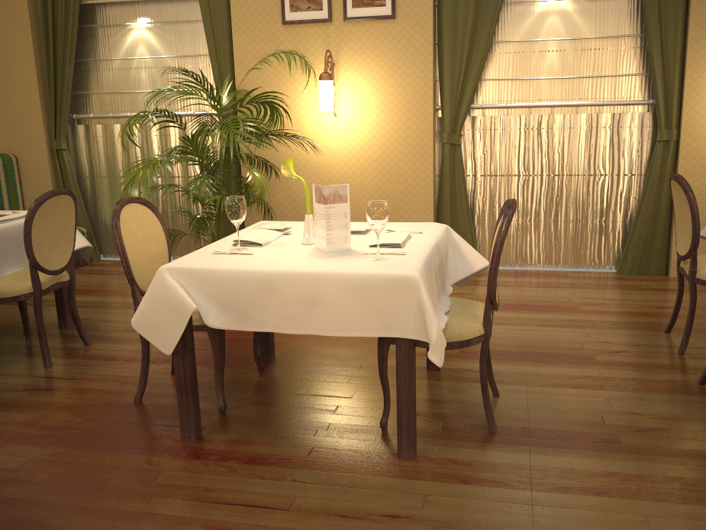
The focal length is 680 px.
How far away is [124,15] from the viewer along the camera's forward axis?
5.99 meters

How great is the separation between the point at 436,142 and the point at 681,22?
1976 mm

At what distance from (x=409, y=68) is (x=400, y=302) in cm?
332

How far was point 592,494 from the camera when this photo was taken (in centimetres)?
235

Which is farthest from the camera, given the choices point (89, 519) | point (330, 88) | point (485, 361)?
point (330, 88)

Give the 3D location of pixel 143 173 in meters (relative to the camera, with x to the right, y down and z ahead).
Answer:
(-1.40, -0.61, 4.56)

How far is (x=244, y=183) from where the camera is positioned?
17.6ft

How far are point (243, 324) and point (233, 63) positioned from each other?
3.66 metres

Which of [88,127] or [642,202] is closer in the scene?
[642,202]

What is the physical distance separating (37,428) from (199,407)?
0.76 m

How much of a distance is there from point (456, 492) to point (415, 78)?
3.70 meters

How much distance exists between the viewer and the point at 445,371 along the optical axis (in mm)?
3487

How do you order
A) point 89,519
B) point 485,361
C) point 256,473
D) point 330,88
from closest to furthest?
point 89,519
point 256,473
point 485,361
point 330,88

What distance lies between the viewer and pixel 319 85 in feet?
17.1

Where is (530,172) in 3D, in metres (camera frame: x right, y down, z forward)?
(1.43, -0.75, 5.45)

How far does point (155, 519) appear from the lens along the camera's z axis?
2300mm

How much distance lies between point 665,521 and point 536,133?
12.3 ft

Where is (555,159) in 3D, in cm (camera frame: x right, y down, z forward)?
(162, -84, 538)

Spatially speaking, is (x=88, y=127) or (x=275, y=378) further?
(x=88, y=127)

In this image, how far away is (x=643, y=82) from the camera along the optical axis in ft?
16.9

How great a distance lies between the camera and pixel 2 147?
6299 millimetres

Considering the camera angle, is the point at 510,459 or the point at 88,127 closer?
the point at 510,459

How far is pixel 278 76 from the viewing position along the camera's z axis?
5.56 metres
